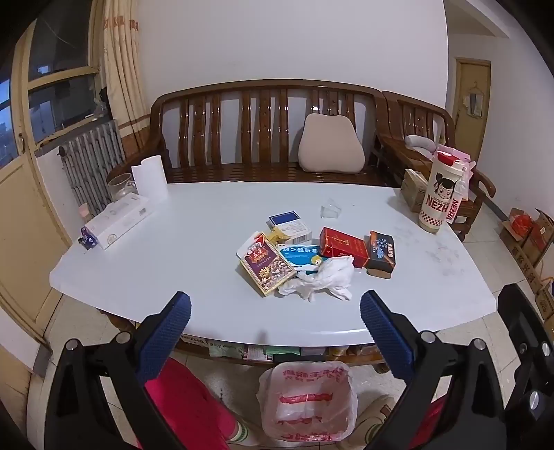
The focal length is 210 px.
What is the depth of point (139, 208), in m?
0.470
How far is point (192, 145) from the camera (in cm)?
136.1
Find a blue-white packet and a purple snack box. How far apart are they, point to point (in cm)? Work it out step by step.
Blue-white packet: pixel (300, 256), depth ≈ 35.5 cm
Purple snack box: pixel (266, 263), depth ≈ 32.1 cm
Offset across the image ≈ 5.5 cm
Depth offset = 35.5 − 32.1 = 3.4 cm
Distance = √(offset across the image² + depth offset²) = √(5.5² + 3.4²) = 6.5 cm
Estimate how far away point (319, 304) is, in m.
0.306
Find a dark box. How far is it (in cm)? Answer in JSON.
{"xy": [381, 254], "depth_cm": 34.4}
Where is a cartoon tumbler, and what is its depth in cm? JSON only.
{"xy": [440, 194], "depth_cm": 35.9}
